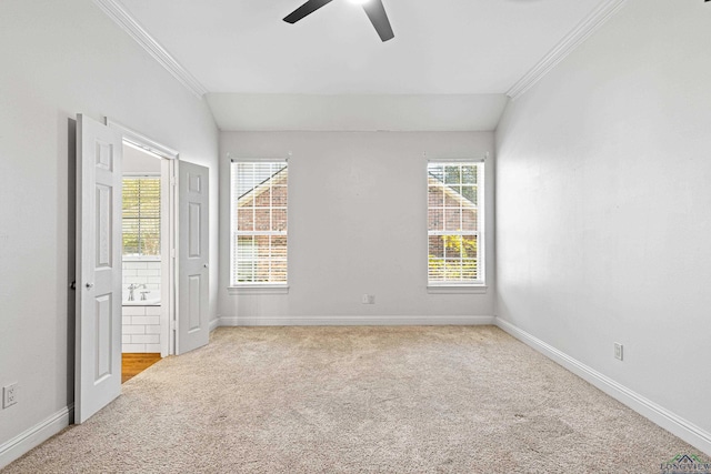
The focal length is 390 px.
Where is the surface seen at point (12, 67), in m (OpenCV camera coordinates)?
(-1.91, -0.95, 2.15)

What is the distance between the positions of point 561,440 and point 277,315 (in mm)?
3802

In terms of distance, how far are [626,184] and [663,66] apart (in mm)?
803

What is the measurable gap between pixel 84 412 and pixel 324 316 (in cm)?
310

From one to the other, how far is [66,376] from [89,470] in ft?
2.53

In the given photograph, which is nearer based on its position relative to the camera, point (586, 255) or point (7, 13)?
point (7, 13)

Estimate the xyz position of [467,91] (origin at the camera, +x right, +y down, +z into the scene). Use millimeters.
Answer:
(1384, -1804, 4781)

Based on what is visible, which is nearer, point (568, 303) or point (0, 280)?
point (0, 280)

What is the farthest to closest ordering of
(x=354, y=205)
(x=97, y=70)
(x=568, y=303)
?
(x=354, y=205)
(x=568, y=303)
(x=97, y=70)

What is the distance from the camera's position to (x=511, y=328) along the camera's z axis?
15.7ft

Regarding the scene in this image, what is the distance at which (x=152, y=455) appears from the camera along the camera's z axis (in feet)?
7.14

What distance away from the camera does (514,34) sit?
341 centimetres

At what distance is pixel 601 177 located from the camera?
312 cm

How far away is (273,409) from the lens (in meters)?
2.76

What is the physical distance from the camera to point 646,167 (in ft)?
8.71

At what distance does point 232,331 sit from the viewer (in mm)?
5020

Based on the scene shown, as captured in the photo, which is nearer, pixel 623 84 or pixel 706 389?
pixel 706 389

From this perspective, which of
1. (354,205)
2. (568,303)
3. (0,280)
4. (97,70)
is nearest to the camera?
(0,280)

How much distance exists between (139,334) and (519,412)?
12.6ft

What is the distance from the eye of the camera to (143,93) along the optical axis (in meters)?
3.50

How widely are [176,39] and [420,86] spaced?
263cm

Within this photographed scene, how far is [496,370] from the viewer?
141 inches

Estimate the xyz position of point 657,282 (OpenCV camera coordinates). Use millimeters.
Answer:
(2002, 302, 2561)
